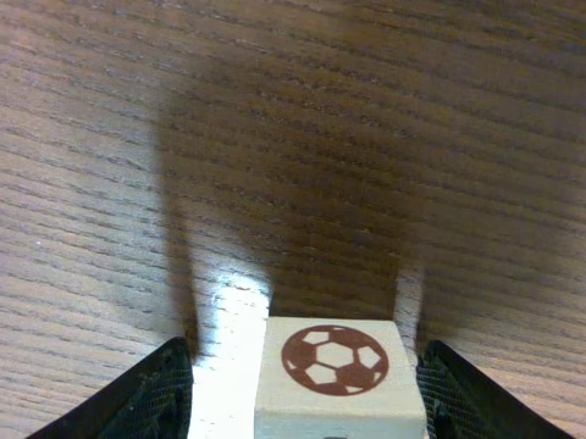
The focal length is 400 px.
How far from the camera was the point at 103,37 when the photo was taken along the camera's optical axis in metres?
0.075

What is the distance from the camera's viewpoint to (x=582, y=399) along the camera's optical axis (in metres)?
0.101

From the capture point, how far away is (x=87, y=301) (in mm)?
94

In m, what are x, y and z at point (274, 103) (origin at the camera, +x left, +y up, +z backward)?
(0.004, 0.023, -0.078)

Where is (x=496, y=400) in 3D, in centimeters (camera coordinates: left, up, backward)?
(-3.3, -3.0, -6.3)

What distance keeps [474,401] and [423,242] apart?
34mm

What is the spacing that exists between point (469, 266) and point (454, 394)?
29 mm

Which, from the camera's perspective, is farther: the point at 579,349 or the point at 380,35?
the point at 579,349

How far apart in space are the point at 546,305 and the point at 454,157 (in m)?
0.044

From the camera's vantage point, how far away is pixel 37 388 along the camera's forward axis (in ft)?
0.337

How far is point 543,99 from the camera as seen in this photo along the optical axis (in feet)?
0.250

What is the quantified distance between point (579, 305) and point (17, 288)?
0.433ft

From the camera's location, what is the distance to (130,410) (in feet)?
0.215

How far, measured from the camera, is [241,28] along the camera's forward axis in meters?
0.074

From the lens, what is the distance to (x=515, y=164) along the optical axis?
8.1 cm

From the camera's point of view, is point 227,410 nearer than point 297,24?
No

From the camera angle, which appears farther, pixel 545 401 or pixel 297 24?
pixel 545 401

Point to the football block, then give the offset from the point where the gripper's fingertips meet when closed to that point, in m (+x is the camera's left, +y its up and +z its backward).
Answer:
[337,378], offset (-0.006, 0.004, 0.022)

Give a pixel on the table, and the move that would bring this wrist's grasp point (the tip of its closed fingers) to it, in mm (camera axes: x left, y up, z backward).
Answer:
(463, 145), offset (-33, 49, 15)
